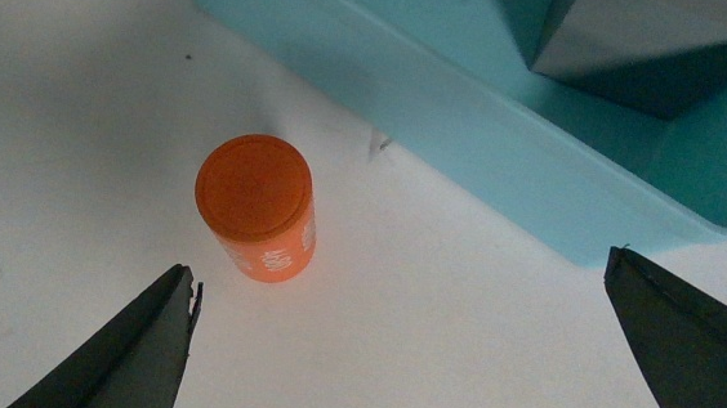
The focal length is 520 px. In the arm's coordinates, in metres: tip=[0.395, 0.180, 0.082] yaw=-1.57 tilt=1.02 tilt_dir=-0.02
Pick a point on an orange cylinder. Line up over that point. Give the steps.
Orange cylinder: at (253, 187)
Going straight down, the gripper lands at: (337, 366)
Error right in the picture ≈ -0.038 m
Error up in the picture ≈ 0.056 m
Picture right, in the arm's axes = (cos(yaw), sin(yaw)) = (cos(-1.57), sin(-1.57)) = (0.001, -1.000)
Picture up, in the arm's axes = (-sin(yaw), cos(yaw)) = (1.000, 0.001)
Move = error right · picture right + error up · picture up = -0.038 · (0.001, -1.000) + 0.056 · (1.000, 0.001) = (0.056, 0.038) m
Target = tip + move = (0.395, 0.180) + (0.056, 0.038) = (0.451, 0.218) m
Length of the move = √(0.056² + 0.038²) = 0.068 m
Lined up before the move (within 0.02 m)? 0.068 ≥ 0.02, so no
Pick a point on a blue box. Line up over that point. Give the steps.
Blue box: at (422, 52)
Going straight down, the gripper lands at: (337, 366)
Error right in the picture ≈ 0.027 m
Error up in the picture ≈ 0.105 m
Picture right, in the arm's axes = (cos(yaw), sin(yaw)) = (cos(-1.57), sin(-1.57)) = (0.001, -1.000)
Picture up, in the arm's axes = (-sin(yaw), cos(yaw)) = (1.000, 0.001)
Move = error right · picture right + error up · picture up = 0.027 · (0.001, -1.000) + 0.105 · (1.000, 0.001) = (0.105, -0.027) m
Target = tip + move = (0.395, 0.180) + (0.105, -0.027) = (0.500, 0.153) m
Length of the move = √(0.105² + (-0.027)²) = 0.108 m
Lined up before the move (within 0.02 m)? 0.108 ≥ 0.02, so no
